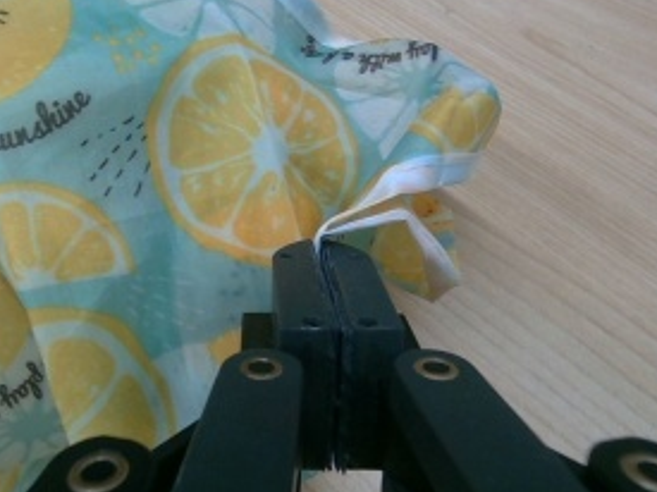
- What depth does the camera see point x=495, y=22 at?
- About 25.5 cm.
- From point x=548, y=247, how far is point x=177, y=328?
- About 13.9 cm.
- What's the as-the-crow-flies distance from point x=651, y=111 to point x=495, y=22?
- About 7.8 cm.
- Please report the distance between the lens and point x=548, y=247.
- About 19.9 cm.
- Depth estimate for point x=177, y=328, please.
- About 12.8 cm.
